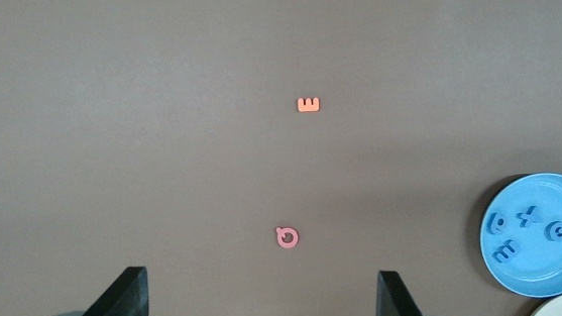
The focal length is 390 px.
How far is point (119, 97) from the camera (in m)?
0.61
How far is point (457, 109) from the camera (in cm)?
61.8
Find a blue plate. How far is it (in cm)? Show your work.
Position in the image: (543, 223)
Opposite edges: (542, 174), (542, 296)
Span in the image = 296 - 174 = 122 px
True span: about 19.8 cm
Distance from the camera = focal length * true span / span in the image = 390 * 19.8 / 122 = 63.3 cm
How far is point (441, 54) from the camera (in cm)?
61.2
